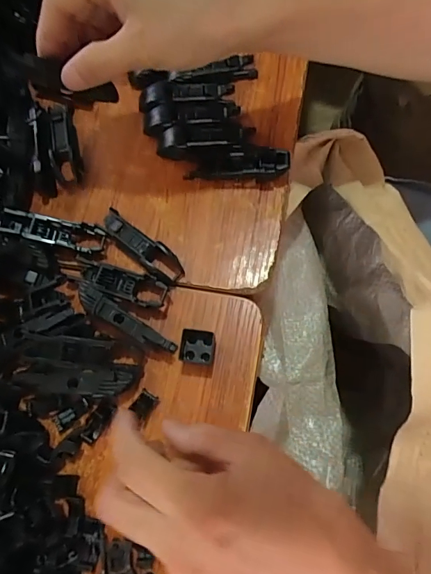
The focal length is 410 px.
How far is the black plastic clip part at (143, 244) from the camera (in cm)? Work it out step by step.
Opposite edges: (105, 216), (181, 278)
True size ≈ 6.6 cm
Size in pixels = √((181 - 105)² + (278 - 216)²) = 98 px
Distance = focal length · true size / size in pixels = 410 · 6.6 / 98 = 27.6 cm
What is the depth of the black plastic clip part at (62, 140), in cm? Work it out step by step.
Opposite edges: (54, 104), (70, 185)
True size ≈ 6.2 cm
Size in pixels = √((70 - 54)² + (185 - 104)²) = 83 px
Distance = focal length · true size / size in pixels = 410 · 6.2 / 83 = 30.6 cm
